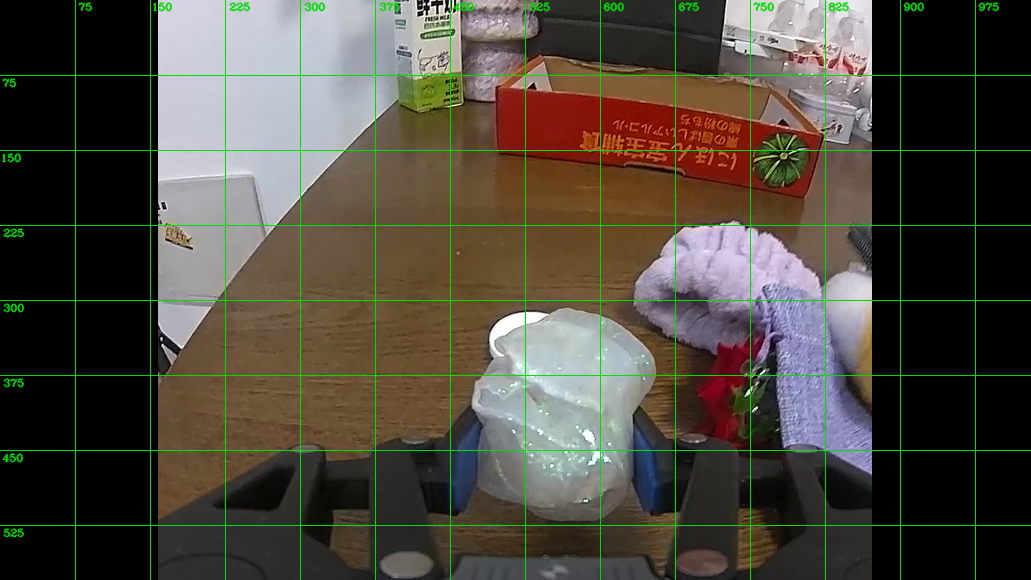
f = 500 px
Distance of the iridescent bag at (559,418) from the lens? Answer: 4.7 inches
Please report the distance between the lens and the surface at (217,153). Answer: 33.9 inches
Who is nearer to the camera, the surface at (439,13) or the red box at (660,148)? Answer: the red box at (660,148)
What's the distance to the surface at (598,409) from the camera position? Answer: 4.8 inches
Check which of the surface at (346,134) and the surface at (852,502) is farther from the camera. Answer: the surface at (346,134)
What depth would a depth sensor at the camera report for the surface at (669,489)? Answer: 3.9 inches
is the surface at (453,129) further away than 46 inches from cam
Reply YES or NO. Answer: NO
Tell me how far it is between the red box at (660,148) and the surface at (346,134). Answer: 23.7 inches
